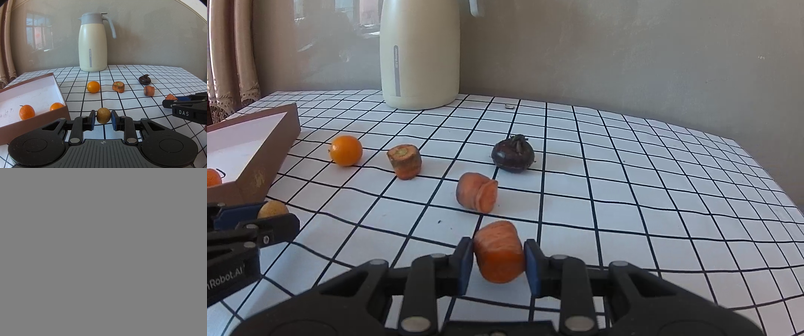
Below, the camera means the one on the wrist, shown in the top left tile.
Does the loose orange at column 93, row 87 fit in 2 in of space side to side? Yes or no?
Yes.
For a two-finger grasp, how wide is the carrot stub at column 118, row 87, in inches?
1.4 in
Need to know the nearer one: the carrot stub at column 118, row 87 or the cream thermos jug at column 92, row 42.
The carrot stub sits closer.
